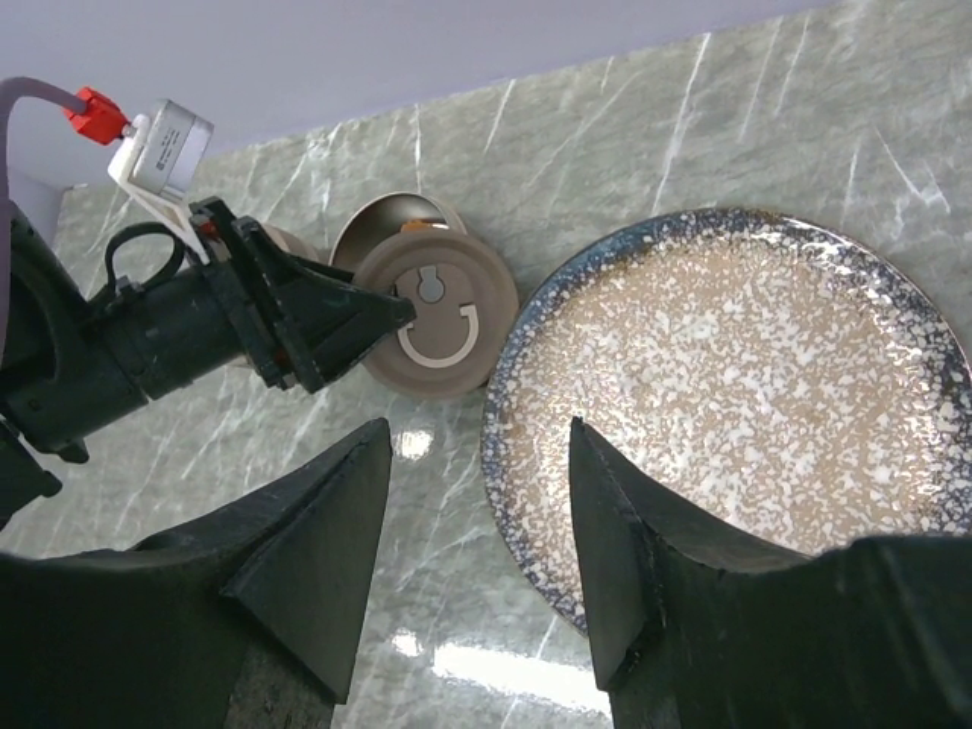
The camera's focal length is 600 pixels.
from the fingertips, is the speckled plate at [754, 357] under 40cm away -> Yes
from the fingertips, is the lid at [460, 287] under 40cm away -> Yes
